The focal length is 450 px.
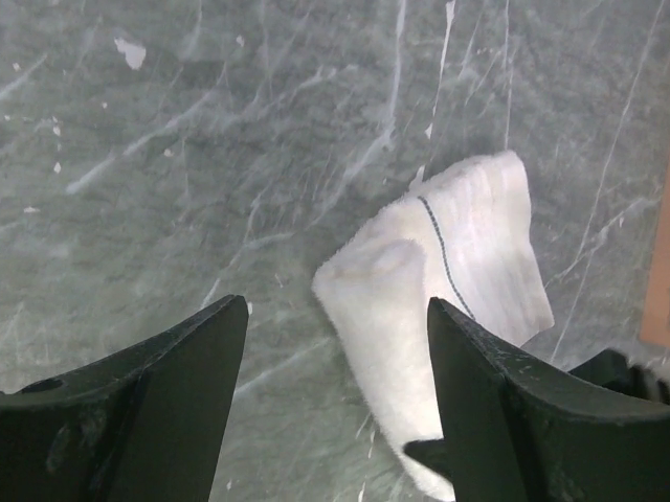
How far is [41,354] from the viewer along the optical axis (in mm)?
201

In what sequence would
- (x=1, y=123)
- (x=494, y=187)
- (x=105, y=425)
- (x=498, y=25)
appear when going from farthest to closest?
1. (x=498, y=25)
2. (x=494, y=187)
3. (x=1, y=123)
4. (x=105, y=425)

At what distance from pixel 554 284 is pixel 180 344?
0.360 m

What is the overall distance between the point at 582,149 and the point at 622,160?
0.222 feet

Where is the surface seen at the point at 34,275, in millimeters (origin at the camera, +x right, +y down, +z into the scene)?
(-129, 11, 198)

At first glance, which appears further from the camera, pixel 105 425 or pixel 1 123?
pixel 1 123

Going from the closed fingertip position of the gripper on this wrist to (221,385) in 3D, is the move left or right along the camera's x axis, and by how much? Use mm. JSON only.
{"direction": "left", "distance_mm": 31}

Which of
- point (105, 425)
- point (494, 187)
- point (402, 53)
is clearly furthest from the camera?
point (494, 187)

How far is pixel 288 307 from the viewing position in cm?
25.9

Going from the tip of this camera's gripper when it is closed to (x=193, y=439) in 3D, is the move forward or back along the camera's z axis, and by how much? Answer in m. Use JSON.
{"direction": "back", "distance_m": 0.046}

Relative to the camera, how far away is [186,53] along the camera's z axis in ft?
0.729

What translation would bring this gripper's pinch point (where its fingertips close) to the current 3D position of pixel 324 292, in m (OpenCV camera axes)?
(-0.006, 0.004, 0.102)

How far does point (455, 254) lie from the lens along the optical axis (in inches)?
11.64

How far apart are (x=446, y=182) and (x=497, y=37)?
0.130 meters

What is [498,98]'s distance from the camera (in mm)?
331

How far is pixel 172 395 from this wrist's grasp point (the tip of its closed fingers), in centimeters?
6.7

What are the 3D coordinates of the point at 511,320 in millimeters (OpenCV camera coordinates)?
(133, 52, 333)

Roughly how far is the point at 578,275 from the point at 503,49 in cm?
20.9

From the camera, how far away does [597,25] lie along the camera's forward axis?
1.272 ft

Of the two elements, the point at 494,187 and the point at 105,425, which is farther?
the point at 494,187

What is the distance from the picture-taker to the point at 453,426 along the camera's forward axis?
0.361 ft

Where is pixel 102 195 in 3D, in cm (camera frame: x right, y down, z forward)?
(-10.5, -2.5, 20.9)

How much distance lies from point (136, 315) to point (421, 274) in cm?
14.6

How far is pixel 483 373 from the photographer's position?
0.086m

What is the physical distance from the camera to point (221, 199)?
235 mm

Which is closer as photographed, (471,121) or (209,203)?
(209,203)

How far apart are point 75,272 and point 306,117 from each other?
140mm
